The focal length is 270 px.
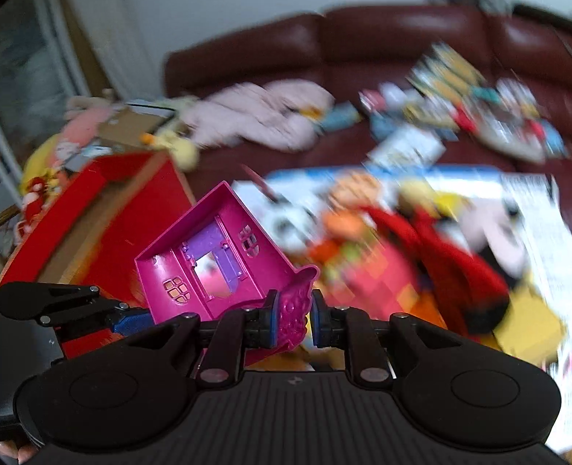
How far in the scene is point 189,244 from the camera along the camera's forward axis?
0.174 meters

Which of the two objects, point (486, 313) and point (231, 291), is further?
point (486, 313)

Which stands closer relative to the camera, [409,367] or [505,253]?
[409,367]

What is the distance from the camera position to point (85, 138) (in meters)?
1.043

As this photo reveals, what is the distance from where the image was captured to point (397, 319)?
8.7 centimetres

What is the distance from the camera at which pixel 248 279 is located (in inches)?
6.29

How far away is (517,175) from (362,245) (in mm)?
621

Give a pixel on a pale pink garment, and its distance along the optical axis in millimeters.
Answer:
(265, 111), 973 millimeters

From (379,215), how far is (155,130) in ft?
3.169

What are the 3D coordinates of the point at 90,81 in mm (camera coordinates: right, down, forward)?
(-1305, -991, 1267)

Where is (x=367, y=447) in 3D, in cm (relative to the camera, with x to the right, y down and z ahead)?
(1.4, 3.8, 3.5)

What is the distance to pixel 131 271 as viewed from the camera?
0.380 m

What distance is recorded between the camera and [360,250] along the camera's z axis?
30.2 centimetres

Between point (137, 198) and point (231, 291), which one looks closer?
point (231, 291)

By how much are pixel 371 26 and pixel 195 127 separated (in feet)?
2.590

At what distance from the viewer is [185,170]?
2.704 ft

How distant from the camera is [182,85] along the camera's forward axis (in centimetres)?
126.1

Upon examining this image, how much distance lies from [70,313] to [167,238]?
87mm
